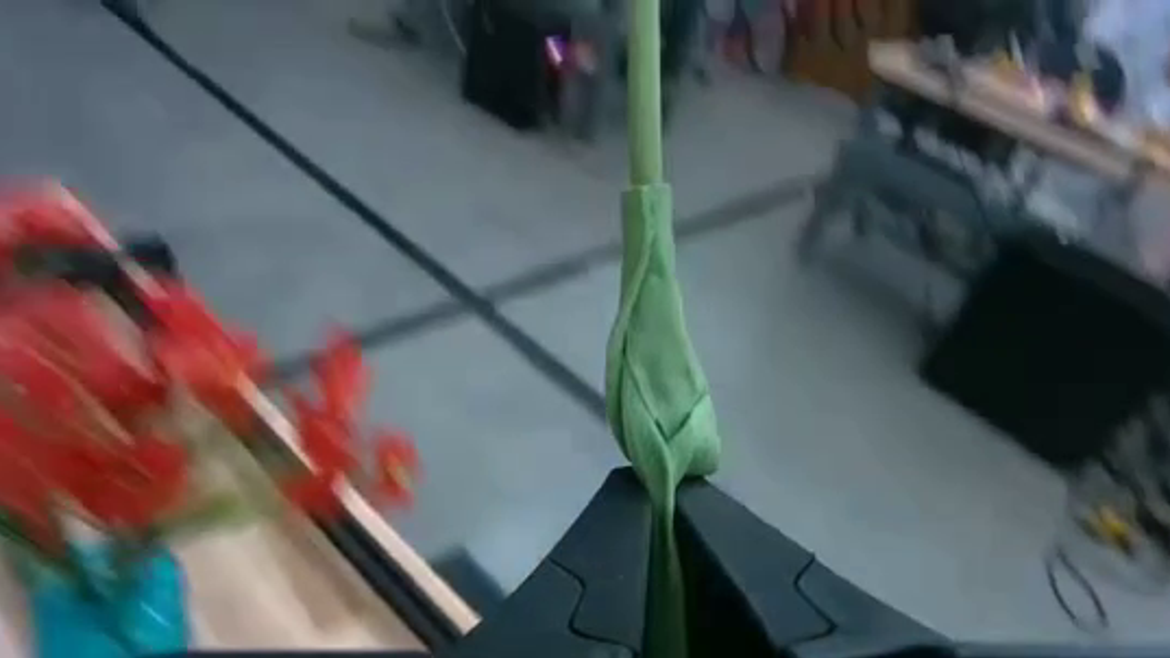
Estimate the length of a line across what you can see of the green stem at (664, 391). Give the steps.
Physical size ≈ 1.5 cm
Opposite edges: (607, 397), (707, 388)
Apparent size = √((707 - 607)² + (397 - 388)²) = 100 px
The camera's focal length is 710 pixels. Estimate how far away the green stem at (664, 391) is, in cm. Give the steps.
Depth = focal length × physical size / apparent size = 710 × 1.5 / 100 = 10.7 cm
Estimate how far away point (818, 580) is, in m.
0.070
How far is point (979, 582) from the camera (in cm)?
180.9
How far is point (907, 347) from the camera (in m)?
2.590
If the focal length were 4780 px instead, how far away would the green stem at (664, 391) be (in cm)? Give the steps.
Depth = focal length × physical size / apparent size = 4780 × 1.5 / 100 = 71.7 cm
